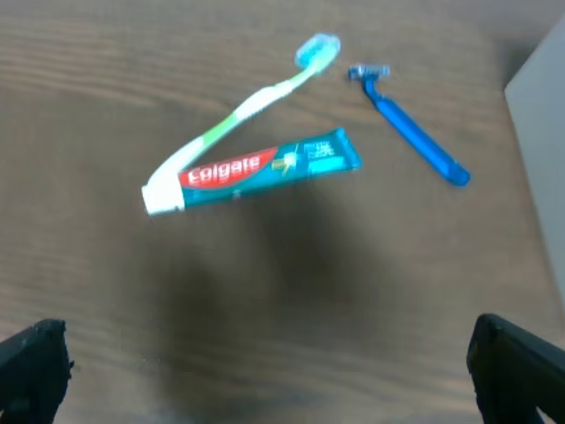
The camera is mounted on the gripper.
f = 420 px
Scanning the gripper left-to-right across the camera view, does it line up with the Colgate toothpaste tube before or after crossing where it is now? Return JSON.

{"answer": "after"}

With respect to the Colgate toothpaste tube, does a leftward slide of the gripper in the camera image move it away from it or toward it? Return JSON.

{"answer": "away from it"}

